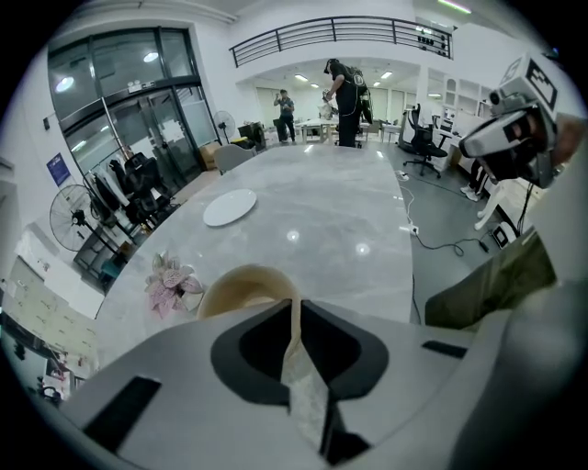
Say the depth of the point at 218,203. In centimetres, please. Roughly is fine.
37 cm
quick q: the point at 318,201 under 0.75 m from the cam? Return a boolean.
true
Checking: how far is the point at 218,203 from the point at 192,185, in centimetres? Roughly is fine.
344 cm
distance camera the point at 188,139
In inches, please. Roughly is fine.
103 in
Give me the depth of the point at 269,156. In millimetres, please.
628 mm
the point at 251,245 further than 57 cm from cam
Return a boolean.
false
